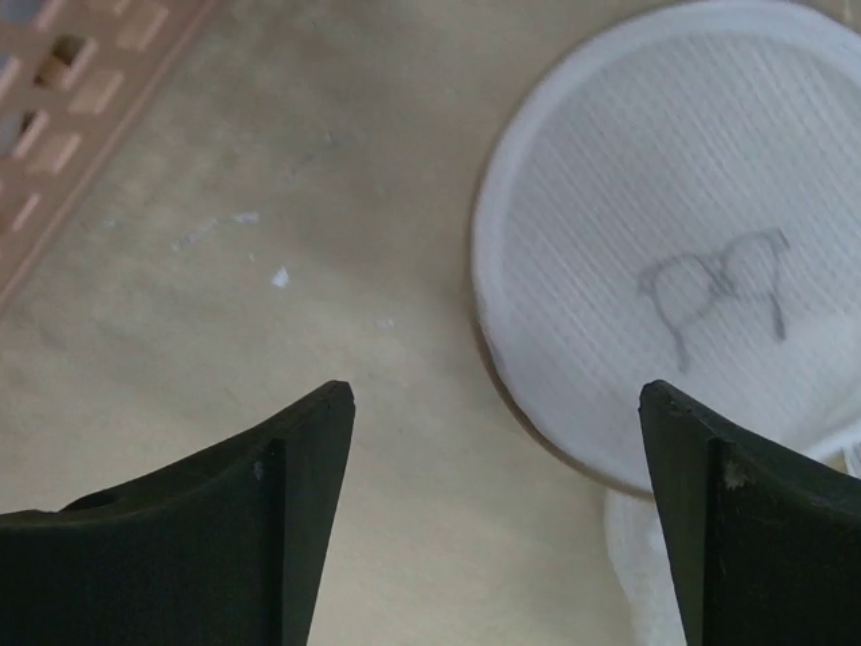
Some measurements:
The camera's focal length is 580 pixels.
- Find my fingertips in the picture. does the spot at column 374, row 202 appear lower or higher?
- higher
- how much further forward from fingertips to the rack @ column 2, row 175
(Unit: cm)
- approximately 3.1 centimetres
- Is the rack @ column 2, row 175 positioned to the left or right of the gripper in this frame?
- left
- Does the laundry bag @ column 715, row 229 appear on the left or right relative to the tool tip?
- right
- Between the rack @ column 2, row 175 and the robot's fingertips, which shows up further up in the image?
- the rack @ column 2, row 175
